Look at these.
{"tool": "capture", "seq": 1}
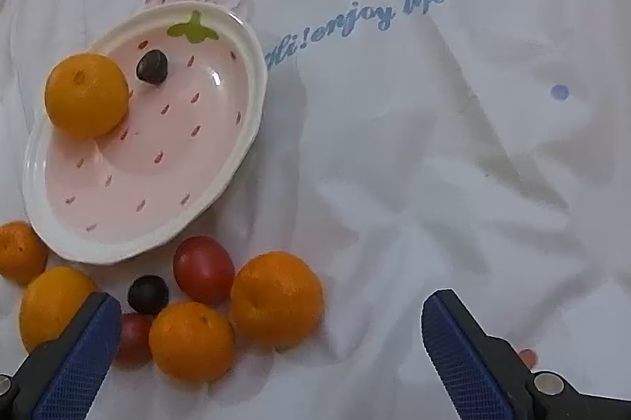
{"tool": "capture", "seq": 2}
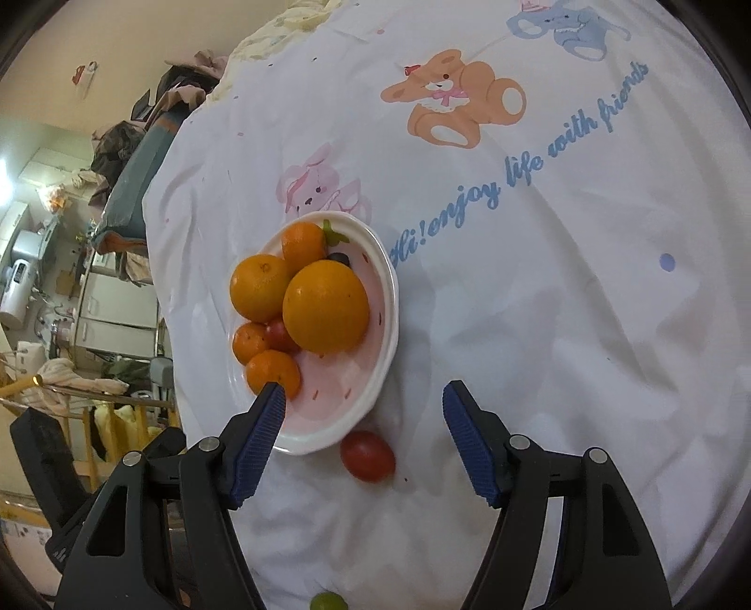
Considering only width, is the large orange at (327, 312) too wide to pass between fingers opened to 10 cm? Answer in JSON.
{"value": false}

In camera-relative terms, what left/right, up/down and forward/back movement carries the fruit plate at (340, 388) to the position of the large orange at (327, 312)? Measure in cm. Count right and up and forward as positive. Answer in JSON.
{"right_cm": -0.5, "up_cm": 5.6, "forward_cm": -3.0}

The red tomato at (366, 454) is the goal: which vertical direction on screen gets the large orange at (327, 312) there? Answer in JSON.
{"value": "down"}

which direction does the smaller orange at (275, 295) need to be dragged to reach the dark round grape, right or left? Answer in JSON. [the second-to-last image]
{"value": "left"}

